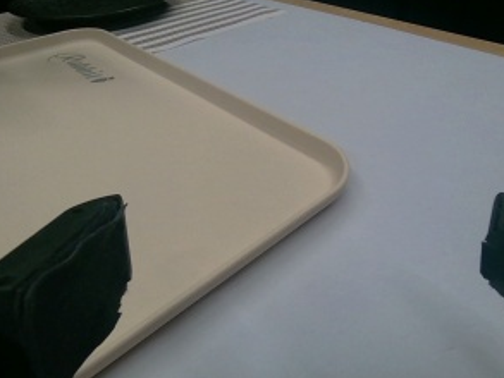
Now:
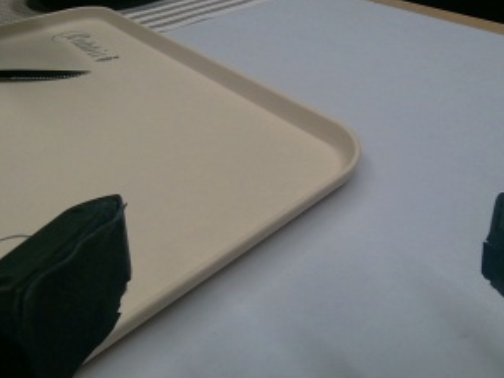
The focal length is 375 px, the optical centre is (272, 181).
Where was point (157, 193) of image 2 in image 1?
[153, 213]
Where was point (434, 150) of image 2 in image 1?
[421, 166]
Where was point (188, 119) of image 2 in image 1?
[182, 139]
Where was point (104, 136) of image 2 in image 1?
[100, 157]
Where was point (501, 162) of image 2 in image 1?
[485, 177]
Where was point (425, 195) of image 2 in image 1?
[413, 210]
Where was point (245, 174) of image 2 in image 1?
[238, 193]
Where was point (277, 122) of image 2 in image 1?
[269, 141]
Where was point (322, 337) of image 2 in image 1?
[314, 352]
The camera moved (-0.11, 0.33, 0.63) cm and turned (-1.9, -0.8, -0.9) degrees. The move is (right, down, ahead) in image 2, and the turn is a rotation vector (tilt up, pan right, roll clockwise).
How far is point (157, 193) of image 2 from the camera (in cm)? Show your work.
In image 1: (153, 213)
Lens distortion: small
Corrected for the turn = (153, 213) rotated by (1.9, 0.8, 0.9) degrees = (159, 199)
Disparity in y = 199 − 193 = 6 px, too small to triangulate
Depth ≈ 19.4 cm
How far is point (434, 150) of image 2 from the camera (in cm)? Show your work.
In image 1: (421, 166)
Lens distortion: small
Corrected for the turn = (421, 166) rotated by (1.9, 0.8, 0.9) degrees = (428, 156)
Disparity in x = 428 − 434 = -6 px, too small to triangulate
Depth ≈ 22.4 cm
